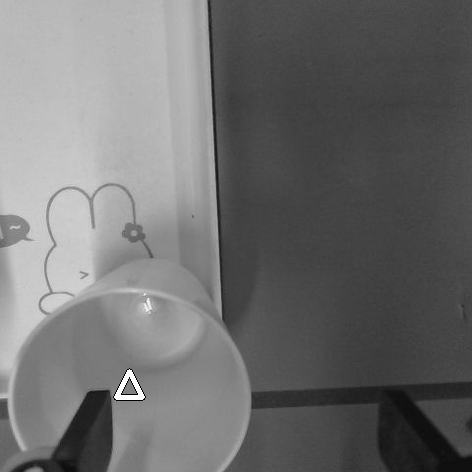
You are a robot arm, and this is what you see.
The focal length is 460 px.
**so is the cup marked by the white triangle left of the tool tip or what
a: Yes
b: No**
a: Yes

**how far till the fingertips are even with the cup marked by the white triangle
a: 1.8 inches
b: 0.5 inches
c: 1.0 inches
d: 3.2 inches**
a: 1.8 inches

